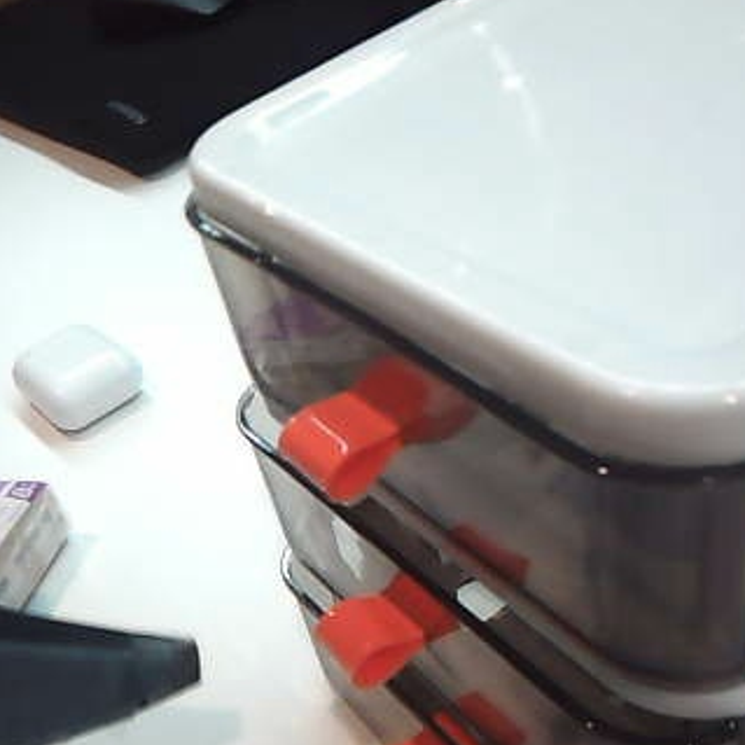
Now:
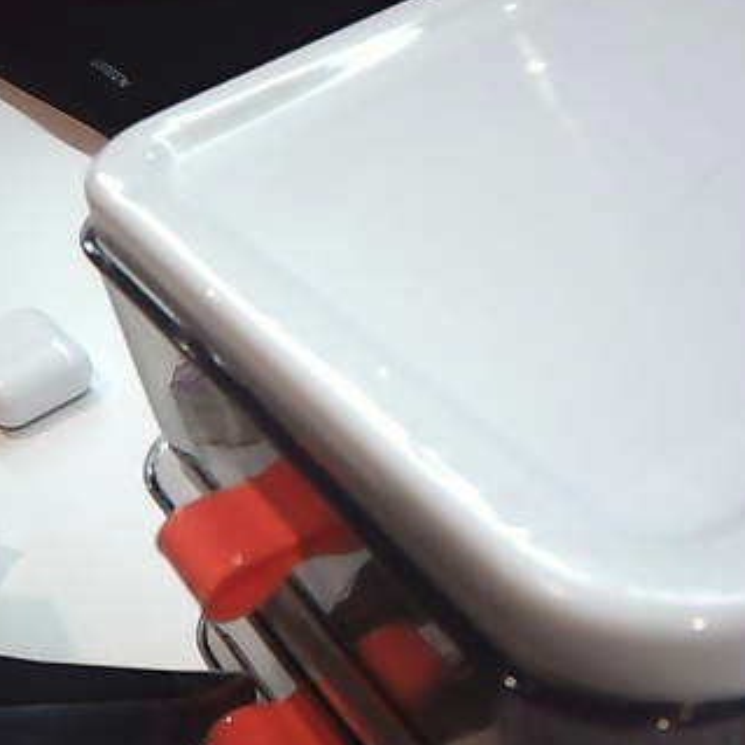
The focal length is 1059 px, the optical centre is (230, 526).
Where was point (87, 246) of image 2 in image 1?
[191, 218]
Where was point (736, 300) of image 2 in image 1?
[736, 190]
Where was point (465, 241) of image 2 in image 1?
[514, 174]
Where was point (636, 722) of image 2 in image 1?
[690, 480]
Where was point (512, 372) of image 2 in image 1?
[567, 258]
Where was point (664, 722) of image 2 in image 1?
[710, 479]
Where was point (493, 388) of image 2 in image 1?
[554, 271]
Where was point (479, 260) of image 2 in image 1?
[528, 185]
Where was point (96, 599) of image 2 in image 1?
[171, 570]
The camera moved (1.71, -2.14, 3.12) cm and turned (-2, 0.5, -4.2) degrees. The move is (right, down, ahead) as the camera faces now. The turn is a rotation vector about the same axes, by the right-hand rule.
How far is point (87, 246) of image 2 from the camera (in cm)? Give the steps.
Same point in image 1: (191, 218)
Lens distortion: small
Corrected for the turn = (191, 218) rotated by (2, -0.5, 4.2) degrees = (206, 175)
Parallax in x = 206 - 87 = 119 px
Pixels from centre = 206 - 230 = -24 px
Depth = (focal length × move right - pixels from centre × move ahead) / parallax = (1059 × 1.71 - (-24) × 3.12) / 119 = (1810.89 - (-74.88)) / 119 = 1885.77 / 119 = 15.8 cm
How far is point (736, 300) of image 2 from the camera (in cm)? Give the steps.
Same point in image 1: (736, 190)
Lens distortion: small
Corrected for the turn = (736, 190) rotated by (2, -0.5, 4.2) degrees = (755, 189)
Parallax in y = 189 - 300 = -111 px
Pixels from centre = 189 - 526 = -337 px
Depth = (focal length × move down - pixels from centre × move ahead) / parallax = (1059 × (-2.14) - (-337) × 3.12) / (-111) = (-2266.26 - (-1051.44)) / (-111) = -1214.82 / (-111) = 10.9 cm
